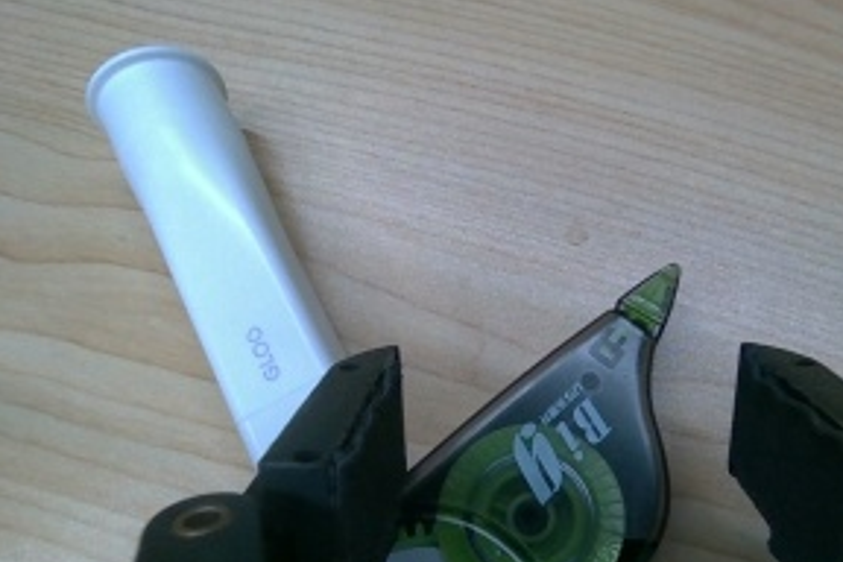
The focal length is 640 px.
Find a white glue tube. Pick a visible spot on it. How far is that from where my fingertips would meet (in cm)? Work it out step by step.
Where the fingertips would meet: at (567, 382), depth ≈ 11.2 cm
White glue tube: at (159, 109), depth ≈ 12.1 cm
Ahead = object depth − fingertip depth = 12.1 − 11.2 = 0.9 cm
Right of the fingertips ≈ -7.7 cm
Down from the fingertips ≈ -5.1 cm
Straight-line distance = √(ahead² + right² + down²) = √(0.9² + (-7.7)² + (-5.1)²) = 9.3 cm
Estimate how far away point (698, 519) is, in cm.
11.6
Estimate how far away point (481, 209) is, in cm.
13.7
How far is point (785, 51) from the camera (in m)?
0.144
